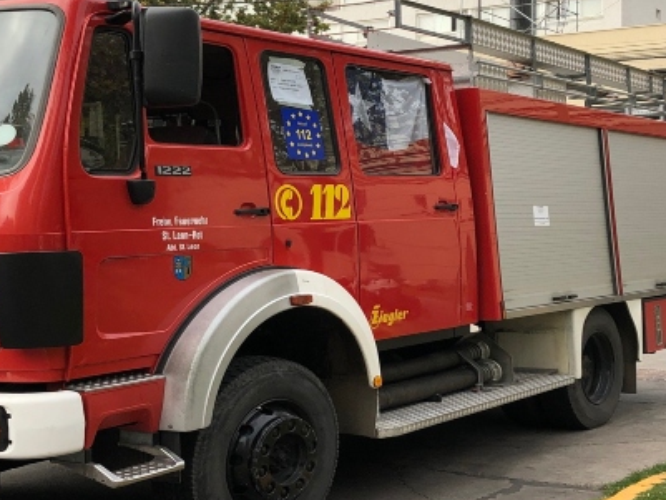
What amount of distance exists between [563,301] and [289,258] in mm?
3113

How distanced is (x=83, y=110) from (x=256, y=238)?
3.98 ft

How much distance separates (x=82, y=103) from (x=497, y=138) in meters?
3.69

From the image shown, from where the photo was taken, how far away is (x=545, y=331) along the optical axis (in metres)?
8.92

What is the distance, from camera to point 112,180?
5.24 meters

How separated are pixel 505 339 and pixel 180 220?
12.6 ft

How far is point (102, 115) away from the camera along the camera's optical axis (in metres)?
5.28

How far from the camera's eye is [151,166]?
546 centimetres

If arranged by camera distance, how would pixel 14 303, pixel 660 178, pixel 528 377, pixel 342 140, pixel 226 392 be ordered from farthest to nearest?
pixel 660 178
pixel 528 377
pixel 342 140
pixel 226 392
pixel 14 303

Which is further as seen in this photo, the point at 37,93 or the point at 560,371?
the point at 560,371

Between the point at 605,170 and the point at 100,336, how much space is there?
5577 mm

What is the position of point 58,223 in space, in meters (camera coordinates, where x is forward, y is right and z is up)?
(4.95, -1.10, 0.11)

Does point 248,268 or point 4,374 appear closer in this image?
point 4,374

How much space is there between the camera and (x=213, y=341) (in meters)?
5.53

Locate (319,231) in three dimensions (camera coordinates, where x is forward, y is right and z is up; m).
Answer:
(6.46, -0.07, 0.10)

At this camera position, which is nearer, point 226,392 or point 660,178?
point 226,392

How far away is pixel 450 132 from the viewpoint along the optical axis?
7.79 metres

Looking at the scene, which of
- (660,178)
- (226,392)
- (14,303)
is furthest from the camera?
(660,178)

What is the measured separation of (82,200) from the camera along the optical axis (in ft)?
16.7

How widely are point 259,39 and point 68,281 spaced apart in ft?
6.30

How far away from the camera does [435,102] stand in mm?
7712

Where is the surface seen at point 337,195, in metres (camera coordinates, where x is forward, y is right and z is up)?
(6.65, 0.03, 0.30)

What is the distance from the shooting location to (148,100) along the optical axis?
17.2 feet
